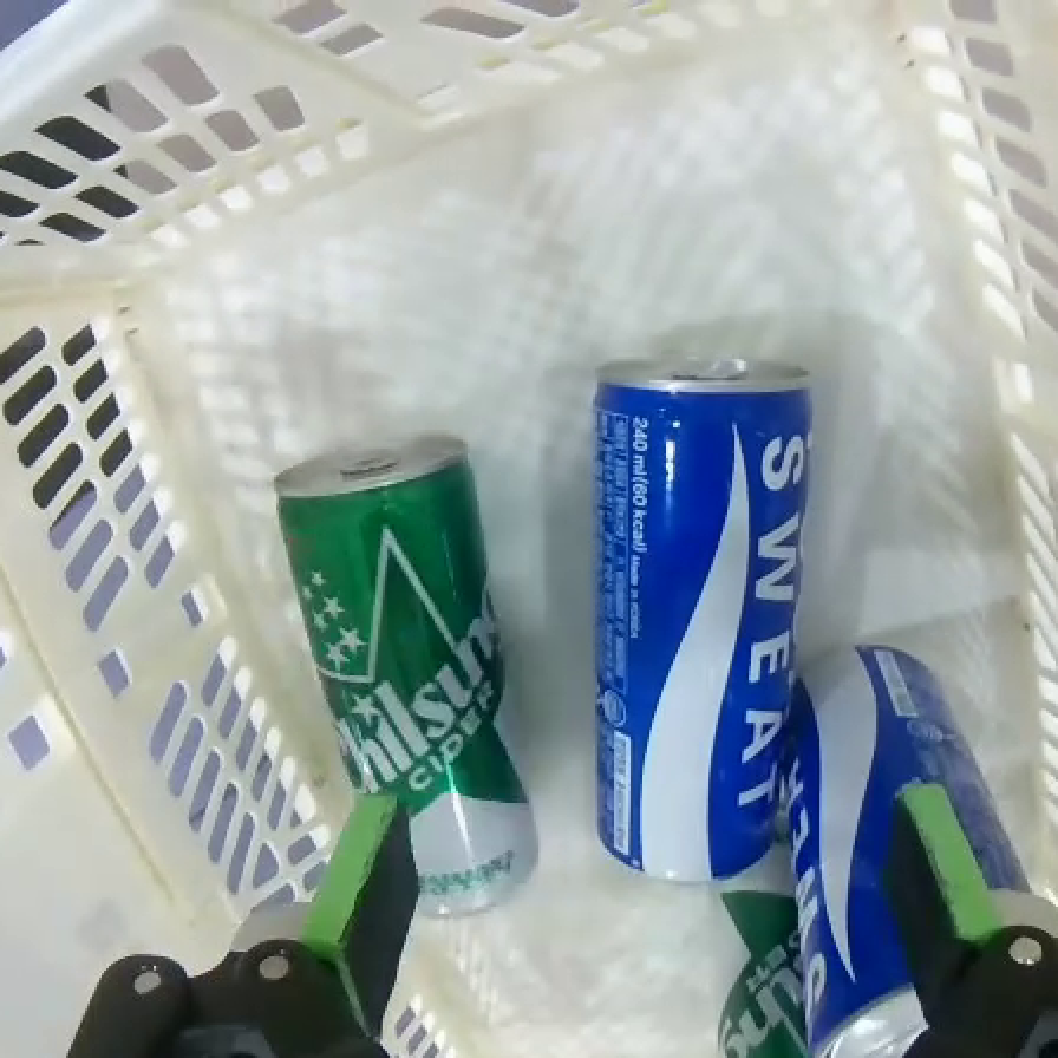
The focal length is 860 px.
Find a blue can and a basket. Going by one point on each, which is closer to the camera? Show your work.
Blue can: pixel (695, 615), depth: about 19.0 cm
Basket: pixel (558, 284), depth: about 21.6 cm
Depths: 19.0 < 21.6
Closer: blue can
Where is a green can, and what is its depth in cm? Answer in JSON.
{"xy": [407, 662], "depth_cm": 20.6}
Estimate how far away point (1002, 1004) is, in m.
0.08
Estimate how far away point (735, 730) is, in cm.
20.2
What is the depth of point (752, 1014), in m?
0.20
